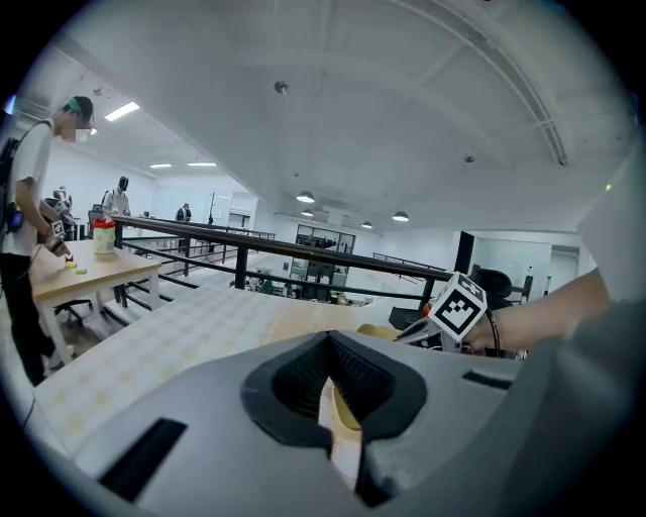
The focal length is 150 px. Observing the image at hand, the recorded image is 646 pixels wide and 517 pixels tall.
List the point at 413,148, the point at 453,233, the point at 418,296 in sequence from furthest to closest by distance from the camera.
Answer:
1. the point at 453,233
2. the point at 413,148
3. the point at 418,296

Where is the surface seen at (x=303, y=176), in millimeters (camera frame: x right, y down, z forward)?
(-726, -2676, 4740)

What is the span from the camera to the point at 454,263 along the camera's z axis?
3812 millimetres

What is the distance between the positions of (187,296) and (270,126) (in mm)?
3771

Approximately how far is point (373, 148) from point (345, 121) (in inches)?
38.24

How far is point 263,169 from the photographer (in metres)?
3.738

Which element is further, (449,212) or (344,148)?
(449,212)

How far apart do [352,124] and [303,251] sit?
310.8 cm

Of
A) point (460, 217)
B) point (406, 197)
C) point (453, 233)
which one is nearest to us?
point (460, 217)

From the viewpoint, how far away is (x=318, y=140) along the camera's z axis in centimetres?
307.3

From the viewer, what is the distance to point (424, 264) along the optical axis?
188.73 inches

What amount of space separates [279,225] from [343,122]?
16.957ft

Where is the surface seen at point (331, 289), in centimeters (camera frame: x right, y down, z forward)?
(4.4, 22.5, 100.6)

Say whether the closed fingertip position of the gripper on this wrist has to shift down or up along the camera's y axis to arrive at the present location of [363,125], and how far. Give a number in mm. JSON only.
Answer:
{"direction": "up", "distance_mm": 2657}

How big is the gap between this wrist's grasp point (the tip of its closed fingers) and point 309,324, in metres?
0.482

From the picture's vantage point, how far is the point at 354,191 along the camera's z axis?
5.280m

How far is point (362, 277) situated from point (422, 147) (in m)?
6.384

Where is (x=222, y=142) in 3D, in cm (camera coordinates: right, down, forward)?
(-175.2, -193.8, 195.7)

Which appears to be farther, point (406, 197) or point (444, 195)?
point (406, 197)

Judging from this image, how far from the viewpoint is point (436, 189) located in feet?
12.409

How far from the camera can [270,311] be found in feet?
1.886

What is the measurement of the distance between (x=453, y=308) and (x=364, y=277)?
791.3 centimetres

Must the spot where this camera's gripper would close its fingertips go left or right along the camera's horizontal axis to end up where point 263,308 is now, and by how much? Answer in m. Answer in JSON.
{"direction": "left", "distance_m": 0.259}

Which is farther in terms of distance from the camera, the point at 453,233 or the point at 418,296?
the point at 453,233

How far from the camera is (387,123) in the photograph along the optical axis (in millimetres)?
2254

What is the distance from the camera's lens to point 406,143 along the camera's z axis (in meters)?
2.611

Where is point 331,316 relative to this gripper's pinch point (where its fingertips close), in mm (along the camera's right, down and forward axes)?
(21, 214, 532)
